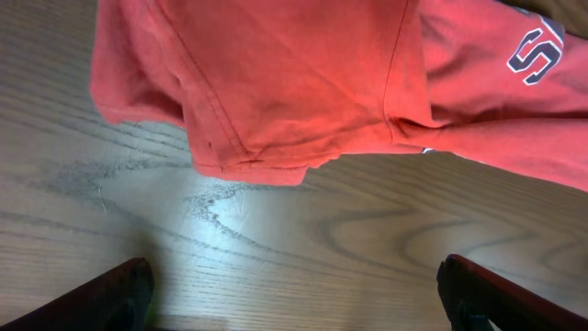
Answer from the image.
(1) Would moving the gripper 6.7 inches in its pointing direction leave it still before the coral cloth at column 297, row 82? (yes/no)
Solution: no
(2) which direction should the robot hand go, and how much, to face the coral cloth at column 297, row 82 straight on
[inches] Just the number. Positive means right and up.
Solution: (0.0, 1.4)
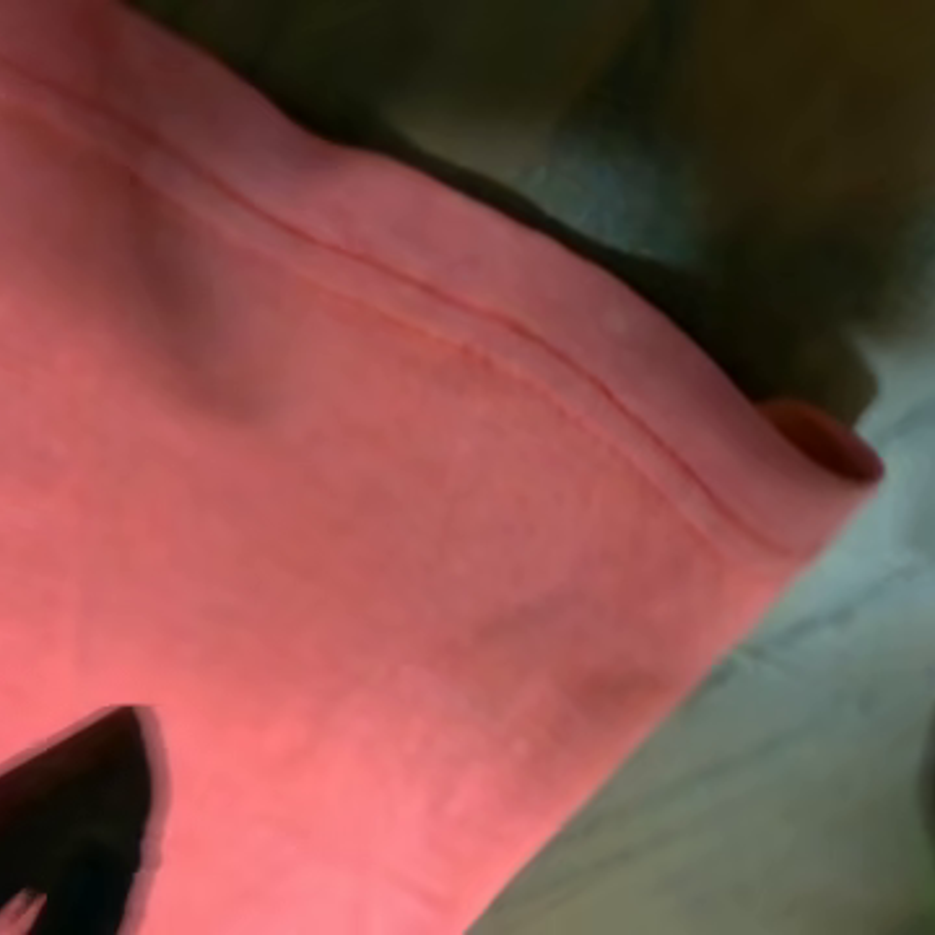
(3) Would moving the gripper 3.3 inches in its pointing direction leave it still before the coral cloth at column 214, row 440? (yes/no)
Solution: no
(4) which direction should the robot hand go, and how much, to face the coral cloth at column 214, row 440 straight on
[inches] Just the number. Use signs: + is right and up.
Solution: (-1.9, 0.9)
